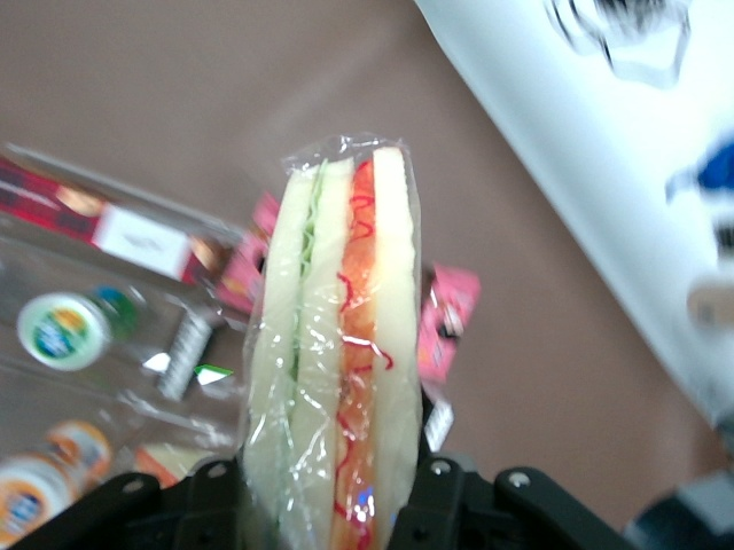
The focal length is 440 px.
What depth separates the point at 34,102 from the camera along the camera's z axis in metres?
0.48

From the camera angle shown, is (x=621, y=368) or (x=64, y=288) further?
(x=621, y=368)

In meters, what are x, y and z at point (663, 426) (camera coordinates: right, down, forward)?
(0.421, 0.219, 0.632)

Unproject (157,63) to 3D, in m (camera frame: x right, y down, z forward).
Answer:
(-0.241, -0.239, 0.493)

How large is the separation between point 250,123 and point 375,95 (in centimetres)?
15.3

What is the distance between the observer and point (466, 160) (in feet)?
1.83

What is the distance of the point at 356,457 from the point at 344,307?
44mm

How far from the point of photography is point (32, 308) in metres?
0.34

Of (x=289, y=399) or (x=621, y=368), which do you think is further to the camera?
(x=621, y=368)

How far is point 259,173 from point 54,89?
235mm

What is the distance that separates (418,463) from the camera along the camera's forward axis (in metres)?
0.11

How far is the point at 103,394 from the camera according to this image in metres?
0.45

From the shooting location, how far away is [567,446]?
0.61 m

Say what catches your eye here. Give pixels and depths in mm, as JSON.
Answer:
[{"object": "plastic-wrapped triangular white-bread sandwich", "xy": [334, 379], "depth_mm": 125}]

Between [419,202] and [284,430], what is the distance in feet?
1.51

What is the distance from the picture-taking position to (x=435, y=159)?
1.807 feet

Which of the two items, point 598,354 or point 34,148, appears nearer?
point 34,148

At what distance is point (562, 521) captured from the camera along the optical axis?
0.09 meters
